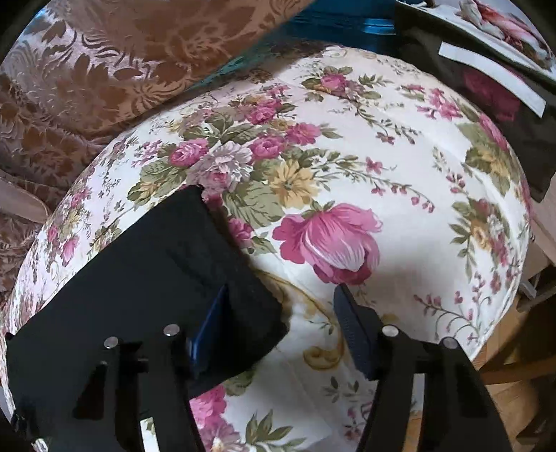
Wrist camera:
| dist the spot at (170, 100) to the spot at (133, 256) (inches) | 14.5 |
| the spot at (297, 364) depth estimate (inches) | 4.2 |
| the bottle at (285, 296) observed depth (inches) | can't see any bottle |
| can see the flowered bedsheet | yes |
